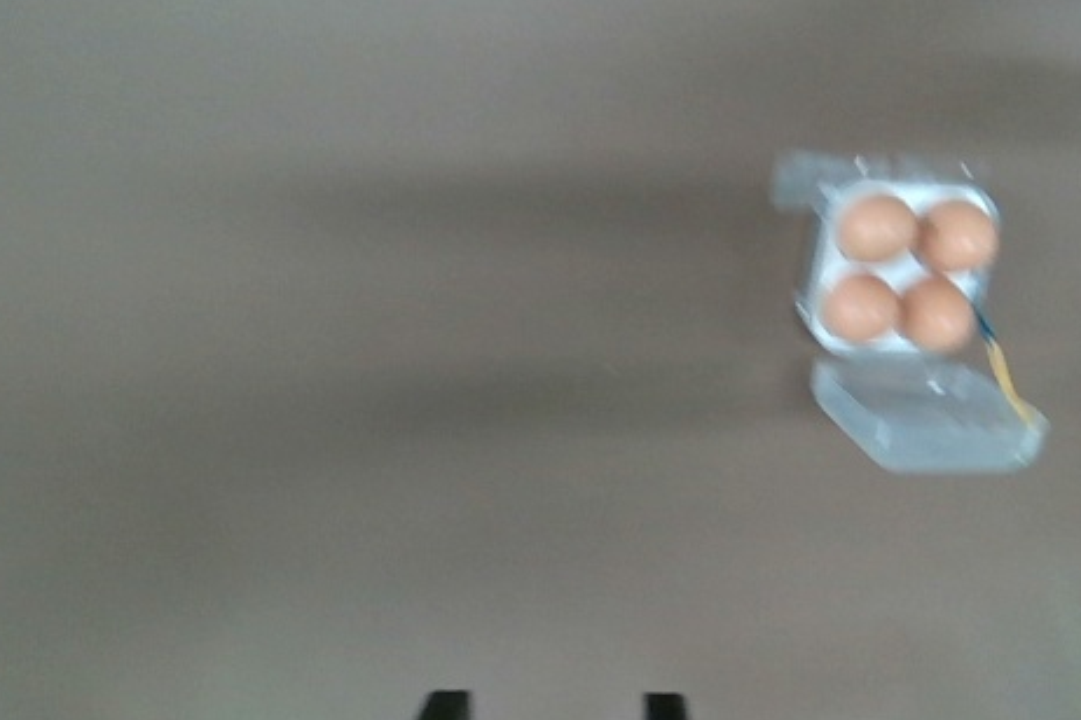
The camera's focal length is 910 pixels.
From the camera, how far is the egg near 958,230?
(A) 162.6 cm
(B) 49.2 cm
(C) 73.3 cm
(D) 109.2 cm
(B) 49.2 cm

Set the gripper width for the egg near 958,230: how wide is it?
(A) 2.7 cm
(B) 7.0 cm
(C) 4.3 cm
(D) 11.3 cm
(C) 4.3 cm

